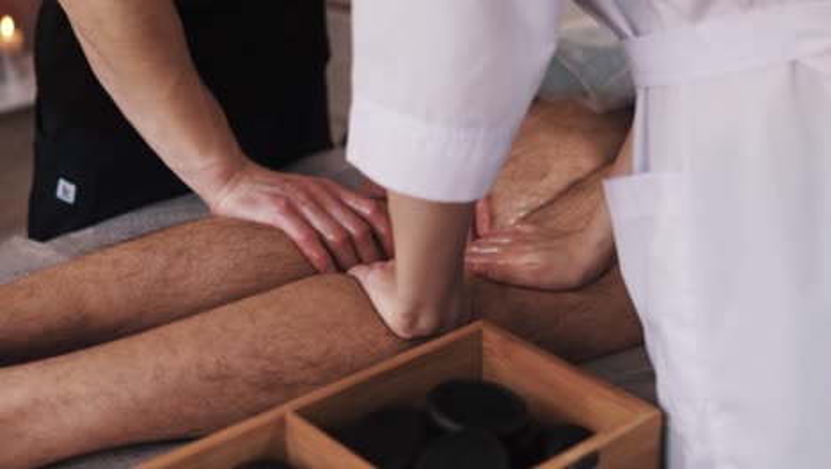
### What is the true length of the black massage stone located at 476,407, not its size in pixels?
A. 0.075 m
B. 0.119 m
A

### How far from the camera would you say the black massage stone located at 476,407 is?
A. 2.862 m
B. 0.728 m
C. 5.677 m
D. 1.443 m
D

